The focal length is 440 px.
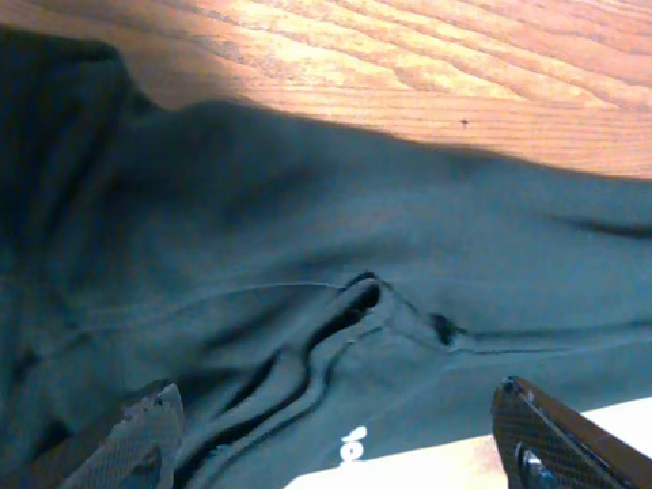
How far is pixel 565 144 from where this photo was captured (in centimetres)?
31.0

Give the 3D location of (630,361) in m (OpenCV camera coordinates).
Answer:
(0.234, 0.090, 0.327)

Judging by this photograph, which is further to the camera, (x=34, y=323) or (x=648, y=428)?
(x=648, y=428)

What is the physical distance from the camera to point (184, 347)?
0.195 meters

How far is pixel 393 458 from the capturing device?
0.241 m

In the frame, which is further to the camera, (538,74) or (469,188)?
(538,74)

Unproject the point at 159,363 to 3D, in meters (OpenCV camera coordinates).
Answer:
(-0.072, 0.051, 0.192)

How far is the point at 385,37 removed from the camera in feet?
0.820

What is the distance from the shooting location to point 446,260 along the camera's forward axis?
0.250 m

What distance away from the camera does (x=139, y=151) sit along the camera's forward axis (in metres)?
0.192

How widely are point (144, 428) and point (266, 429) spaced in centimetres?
12.9

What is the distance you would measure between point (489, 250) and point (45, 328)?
22.9 cm

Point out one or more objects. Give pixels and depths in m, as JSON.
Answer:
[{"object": "logo", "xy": [352, 442], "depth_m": 0.225}]

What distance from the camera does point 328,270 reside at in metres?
0.223

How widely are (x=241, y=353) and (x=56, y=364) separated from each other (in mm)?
73

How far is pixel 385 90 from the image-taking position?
248 mm

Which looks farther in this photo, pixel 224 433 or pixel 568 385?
pixel 568 385

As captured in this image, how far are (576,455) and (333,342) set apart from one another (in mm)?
157
